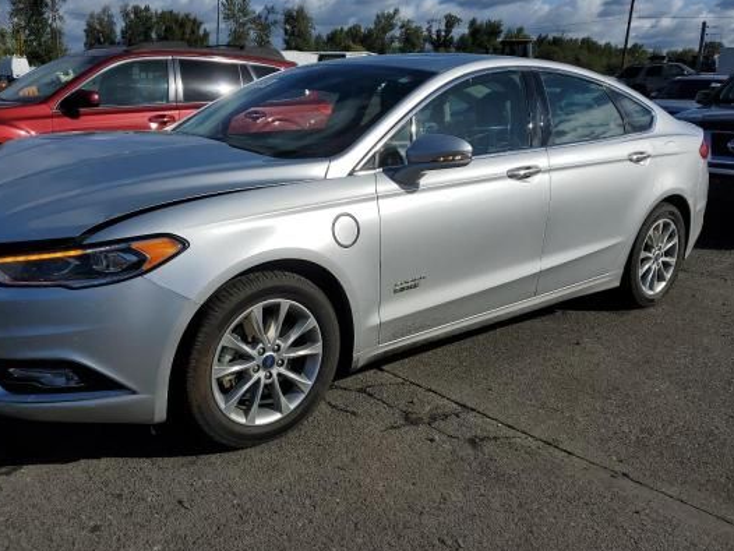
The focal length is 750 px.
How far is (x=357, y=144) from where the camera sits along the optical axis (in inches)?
131

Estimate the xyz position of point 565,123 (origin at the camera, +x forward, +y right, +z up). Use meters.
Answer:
(4.28, 1.13, 0.86)

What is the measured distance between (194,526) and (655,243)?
361 cm

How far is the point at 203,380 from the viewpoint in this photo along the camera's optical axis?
2825mm

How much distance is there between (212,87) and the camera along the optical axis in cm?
747

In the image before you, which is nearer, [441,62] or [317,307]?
[317,307]

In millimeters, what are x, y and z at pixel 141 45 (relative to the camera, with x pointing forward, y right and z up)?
(7388, -2259, 2308)

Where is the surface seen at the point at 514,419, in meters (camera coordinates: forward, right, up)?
(3.47, 0.67, -0.66)

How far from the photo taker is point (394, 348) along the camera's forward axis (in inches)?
138

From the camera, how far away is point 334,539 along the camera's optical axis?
2540 millimetres

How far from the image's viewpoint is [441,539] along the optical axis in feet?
8.45

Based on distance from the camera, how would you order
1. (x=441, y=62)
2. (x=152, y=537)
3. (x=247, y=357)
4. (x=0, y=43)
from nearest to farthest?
1. (x=152, y=537)
2. (x=247, y=357)
3. (x=441, y=62)
4. (x=0, y=43)

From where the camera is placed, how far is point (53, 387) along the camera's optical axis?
2654mm

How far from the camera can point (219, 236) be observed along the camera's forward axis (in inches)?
109

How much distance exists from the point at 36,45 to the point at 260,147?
261ft

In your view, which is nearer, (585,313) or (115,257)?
(115,257)

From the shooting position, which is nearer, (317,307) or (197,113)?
(317,307)

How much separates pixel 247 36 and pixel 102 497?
79.6 metres

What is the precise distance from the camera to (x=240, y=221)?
9.30 feet

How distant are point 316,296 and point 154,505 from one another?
100cm

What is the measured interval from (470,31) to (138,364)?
64001 mm

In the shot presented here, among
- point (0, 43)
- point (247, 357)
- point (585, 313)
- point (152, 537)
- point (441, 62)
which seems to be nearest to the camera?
point (152, 537)

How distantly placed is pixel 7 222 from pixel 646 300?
3945 mm
